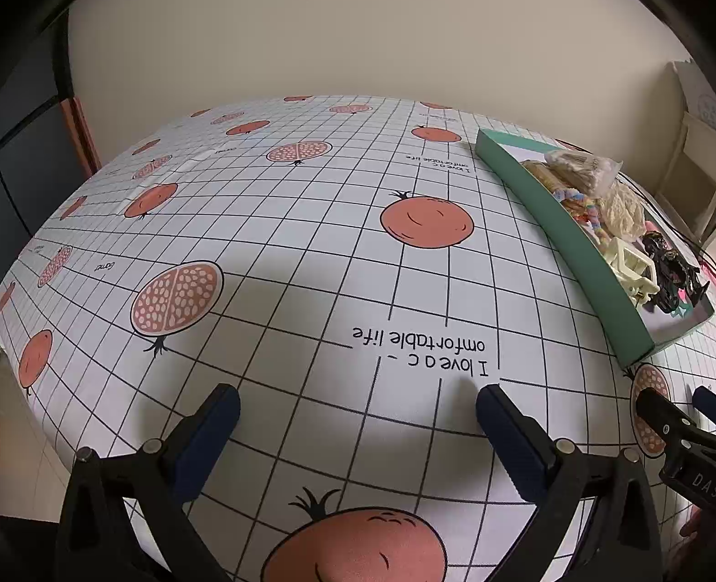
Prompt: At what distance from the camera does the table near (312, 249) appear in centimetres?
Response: From where the picture was taken, the table near (312, 249) is about 17.2 centimeters away.

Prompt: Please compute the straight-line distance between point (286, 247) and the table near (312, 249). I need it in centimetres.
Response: As the crow flies, point (286, 247) to the table near (312, 249) is 1.8 centimeters.

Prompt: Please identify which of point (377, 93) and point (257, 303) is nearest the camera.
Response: In the depth comparison of point (377, 93) and point (257, 303), the closer one is point (257, 303).

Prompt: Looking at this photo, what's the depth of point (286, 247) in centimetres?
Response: Point (286, 247) has a depth from the camera of 17.3 centimeters.

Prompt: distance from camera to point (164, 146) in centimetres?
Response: From where the picture was taken, point (164, 146) is about 37.9 centimeters away.

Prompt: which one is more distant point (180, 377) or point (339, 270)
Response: Of point (180, 377) and point (339, 270), the one sitting further away is point (339, 270).

